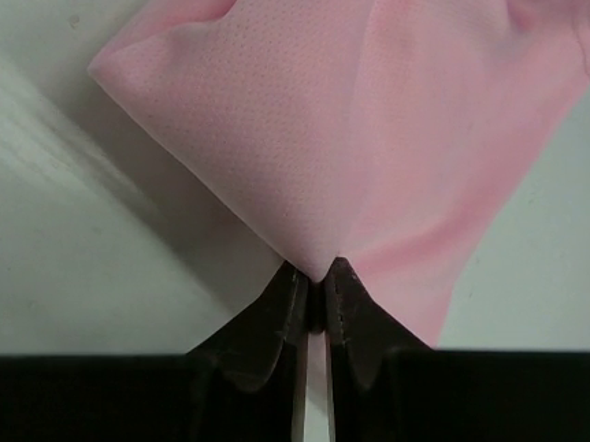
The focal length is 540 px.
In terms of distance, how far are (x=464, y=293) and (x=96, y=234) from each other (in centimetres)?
18.8

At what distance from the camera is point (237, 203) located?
4.83 inches

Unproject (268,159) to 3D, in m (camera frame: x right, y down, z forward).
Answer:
(-0.006, -0.013, 0.117)

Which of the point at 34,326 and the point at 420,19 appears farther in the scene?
the point at 420,19

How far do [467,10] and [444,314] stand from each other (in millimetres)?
126

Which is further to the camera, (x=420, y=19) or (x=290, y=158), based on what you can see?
(x=420, y=19)

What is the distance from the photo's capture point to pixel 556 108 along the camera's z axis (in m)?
0.248

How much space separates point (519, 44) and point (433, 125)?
0.196 feet

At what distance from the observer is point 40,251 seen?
0.402 ft

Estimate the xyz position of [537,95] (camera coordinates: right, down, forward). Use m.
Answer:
(0.108, -0.056, 0.232)

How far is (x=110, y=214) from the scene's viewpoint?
0.432 feet

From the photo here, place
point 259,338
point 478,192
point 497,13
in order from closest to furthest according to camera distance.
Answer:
point 259,338 < point 497,13 < point 478,192

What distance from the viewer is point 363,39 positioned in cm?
15.2

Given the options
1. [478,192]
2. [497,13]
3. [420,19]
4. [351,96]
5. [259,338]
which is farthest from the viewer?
[478,192]

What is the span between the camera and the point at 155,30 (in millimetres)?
117

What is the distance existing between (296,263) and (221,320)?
0.040m

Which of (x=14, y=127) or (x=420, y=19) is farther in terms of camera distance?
(x=420, y=19)

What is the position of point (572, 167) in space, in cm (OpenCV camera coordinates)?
(17.2, -3.3, 32.4)

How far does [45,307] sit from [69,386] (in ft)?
0.338

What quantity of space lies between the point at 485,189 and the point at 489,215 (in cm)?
1.3

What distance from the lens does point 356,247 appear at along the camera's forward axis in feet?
0.571

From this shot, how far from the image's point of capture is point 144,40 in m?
0.106

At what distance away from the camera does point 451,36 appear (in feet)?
0.588
